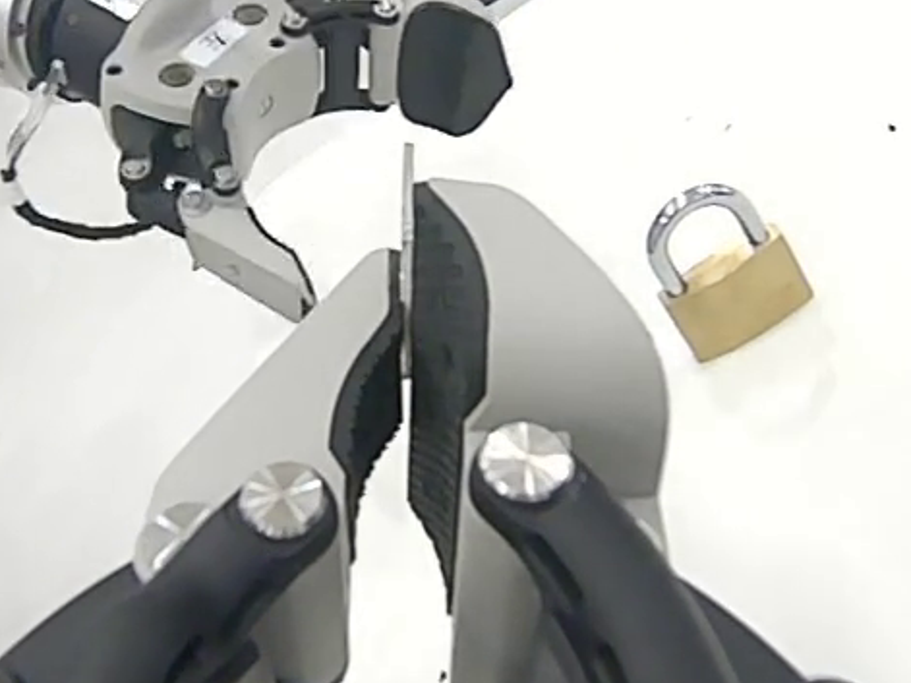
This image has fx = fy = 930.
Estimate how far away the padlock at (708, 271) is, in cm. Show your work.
Actual size ≈ 4.1 cm
Edges: (663, 299), (777, 229)
Size in the image = √((777 - 663)² + (299 - 229)²) = 134 px
Distance = focal length × actual size / size in the image = 930 × 4.1 / 134 = 28.5 cm
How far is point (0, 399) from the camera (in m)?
2.301
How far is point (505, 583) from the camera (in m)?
0.083
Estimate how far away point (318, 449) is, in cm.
9.7
